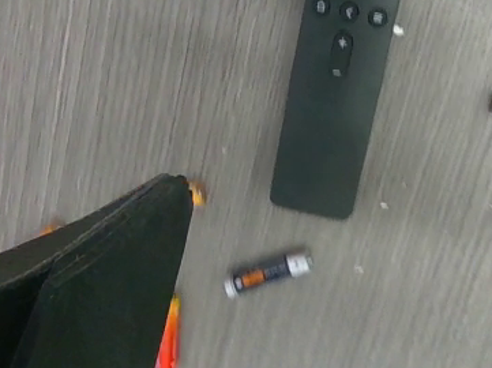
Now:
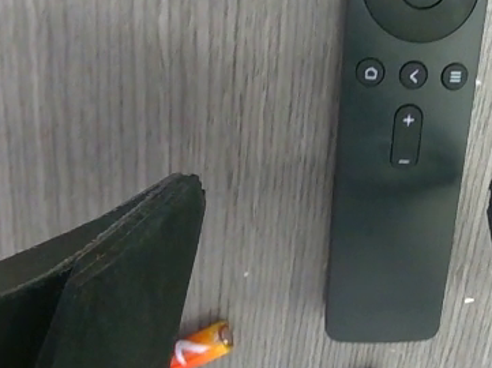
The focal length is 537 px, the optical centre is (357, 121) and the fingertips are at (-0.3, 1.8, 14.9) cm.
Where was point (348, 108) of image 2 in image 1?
[304, 29]
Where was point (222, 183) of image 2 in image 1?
[218, 77]
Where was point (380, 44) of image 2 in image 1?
out of view
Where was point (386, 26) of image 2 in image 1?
out of view
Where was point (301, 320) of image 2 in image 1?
[257, 196]
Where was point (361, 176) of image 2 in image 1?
[308, 81]
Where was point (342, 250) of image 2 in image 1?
[289, 135]
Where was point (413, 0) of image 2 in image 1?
out of view
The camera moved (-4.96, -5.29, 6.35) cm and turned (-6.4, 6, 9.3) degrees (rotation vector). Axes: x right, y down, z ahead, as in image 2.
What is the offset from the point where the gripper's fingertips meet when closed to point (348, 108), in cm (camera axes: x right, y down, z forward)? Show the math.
In image 1: (304, 29)
Lens distortion: small
Corrected for the turn = (304, 29) rotated by (6.4, -6, -9.3) degrees = (225, -21)
Disparity in y = -21 - 108 = -129 px
Pixels from centre = -21 - 121 = -142 px
Depth = (focal length × move down - pixels from centre × move ahead) / disparity = (537 × (-5.29) - (-142) × 6.35) / (-129) = (-2840.73 - (-901.7)) / (-129) = -1939.03 / (-129) = 15.0 cm
Right of the camera = (x - centre x) × depth / focal length = (348 - 357) × 15.0 / 537 = -0.3 cm
Down from the camera = (y - centre y) × depth / focal length = (108 - 121) × 15.0 / 537 = -0.4 cm
Offset = (right, down, depth) - fingertips = (-0.3, -0.4, 15.0) - (-0.3, 1.8, 14.9) = (0.0, -2.2, 0.1) cm
Between the fingers? no
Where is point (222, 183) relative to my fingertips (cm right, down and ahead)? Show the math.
In image 1: (218, 77)
Lens distortion: small
Corrected for the turn = (218, 77) rotated by (6.4, -6, -9.3) degrees = (143, 42)
Disparity in y = 42 - 183 = -141 px
Pixels from centre = 42 - 121 = -79 px
Depth = (focal length × move down - pixels from centre × move ahead) / disparity = (537 × (-5.29) - (-79) × 6.35) / (-141) = (-2840.73 - (-501.65)) / (-141) = -2339.08 / (-141) = 16.6 cm
Right of the camera = (x - centre x) × depth / focal length = (222 - 357) × 16.6 / 537 = -4.2 cm
Down from the camera = (y - centre y) × depth / focal length = (183 - 121) × 16.6 / 537 = 1.9 cm
Offset = (right, down, depth) - fingertips = (-4.2, 1.9, 16.6) - (-0.3, 1.8, 14.9) = (-3.9, 0.1, 1.7) cm
Between the fingers? maybe
